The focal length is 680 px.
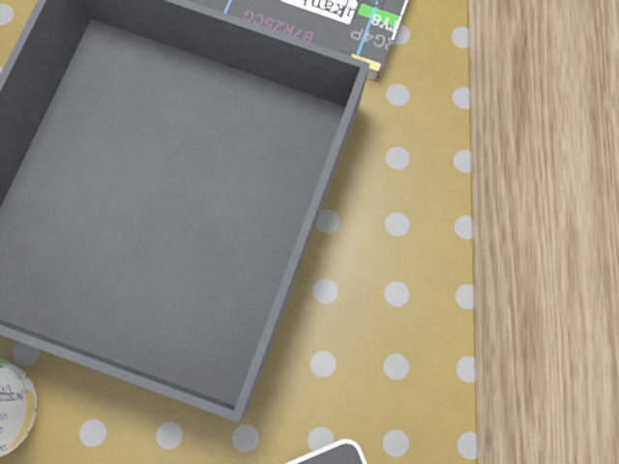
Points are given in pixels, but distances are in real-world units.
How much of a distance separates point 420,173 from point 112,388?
0.269 meters

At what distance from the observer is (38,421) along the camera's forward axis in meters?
0.461

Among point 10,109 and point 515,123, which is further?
point 515,123

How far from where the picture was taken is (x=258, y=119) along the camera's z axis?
1.684 ft

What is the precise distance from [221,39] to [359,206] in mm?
155

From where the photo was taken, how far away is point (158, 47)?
1.718 feet

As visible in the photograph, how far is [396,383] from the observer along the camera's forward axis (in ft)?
1.561

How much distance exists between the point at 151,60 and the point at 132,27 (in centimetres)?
2.7

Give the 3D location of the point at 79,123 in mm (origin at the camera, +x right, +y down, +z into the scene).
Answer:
(-171, -81, 507)

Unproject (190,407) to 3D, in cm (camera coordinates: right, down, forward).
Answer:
(-8.2, 12.0, 46.7)

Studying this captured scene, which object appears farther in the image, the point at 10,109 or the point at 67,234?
the point at 67,234

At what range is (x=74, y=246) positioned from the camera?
0.486 m

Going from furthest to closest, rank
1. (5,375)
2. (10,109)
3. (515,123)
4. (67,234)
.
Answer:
(515,123) → (67,234) → (10,109) → (5,375)

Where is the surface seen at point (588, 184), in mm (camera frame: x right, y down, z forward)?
(483, -83, 1182)

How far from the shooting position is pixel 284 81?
20.19 inches

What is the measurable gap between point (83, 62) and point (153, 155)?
93 millimetres

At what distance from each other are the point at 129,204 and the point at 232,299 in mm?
103

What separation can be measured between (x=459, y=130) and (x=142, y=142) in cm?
23.9

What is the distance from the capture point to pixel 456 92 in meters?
0.528

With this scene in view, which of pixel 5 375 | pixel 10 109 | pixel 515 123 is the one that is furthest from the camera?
pixel 515 123

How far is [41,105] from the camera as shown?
497mm

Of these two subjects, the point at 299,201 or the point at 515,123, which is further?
the point at 515,123

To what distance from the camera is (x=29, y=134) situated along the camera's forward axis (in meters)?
0.495
